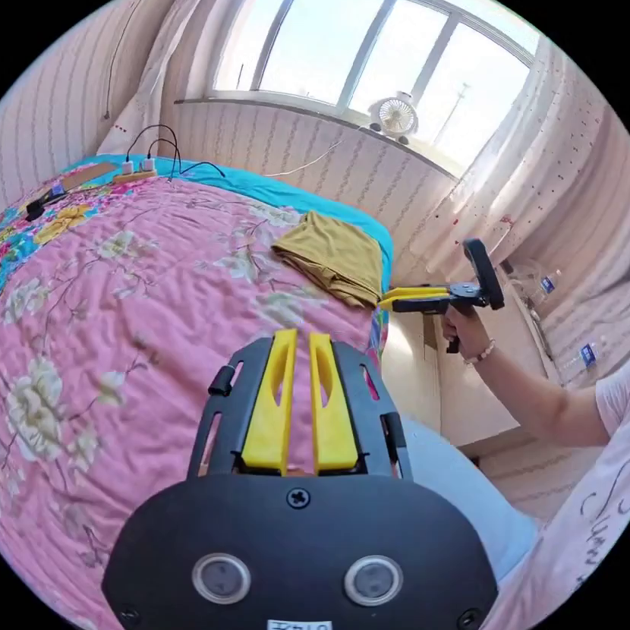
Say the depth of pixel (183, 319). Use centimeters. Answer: It's about 29.9 centimeters away.
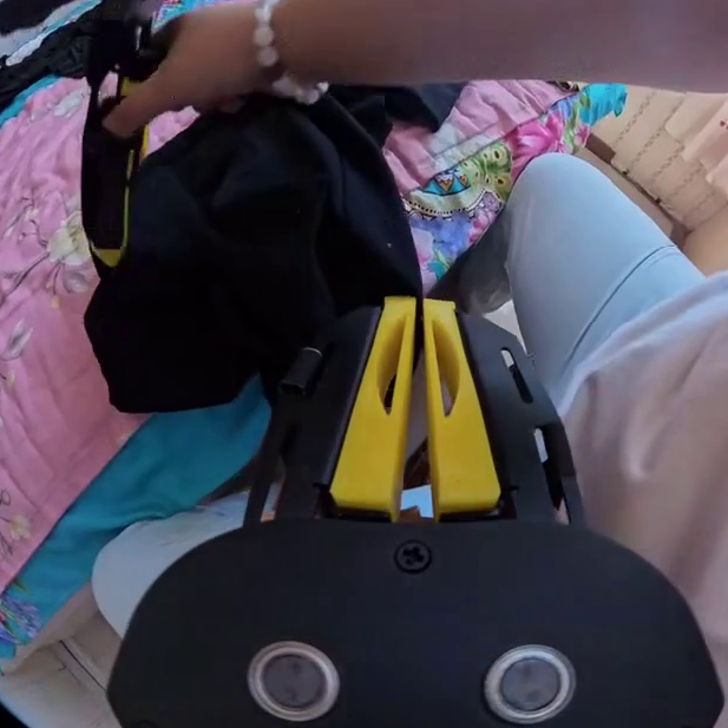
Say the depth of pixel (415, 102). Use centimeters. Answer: It's about 33.8 centimeters away.
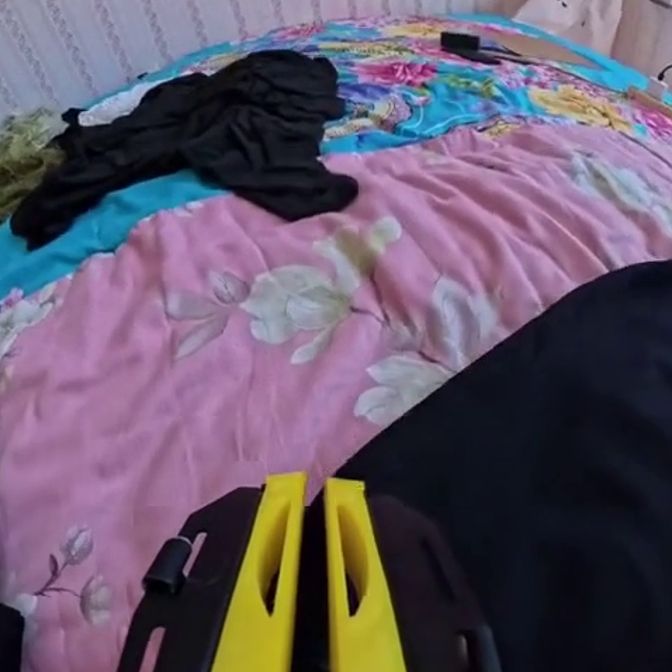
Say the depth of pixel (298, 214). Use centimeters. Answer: It's about 40.8 centimeters away.
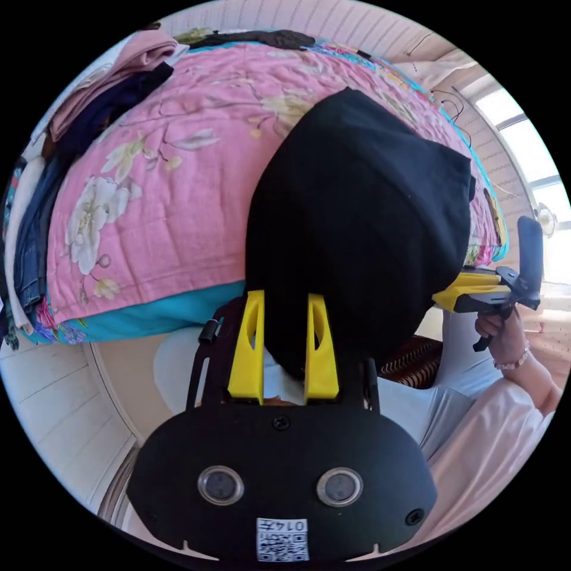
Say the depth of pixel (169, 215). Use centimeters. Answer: It's about 13.1 centimeters away.
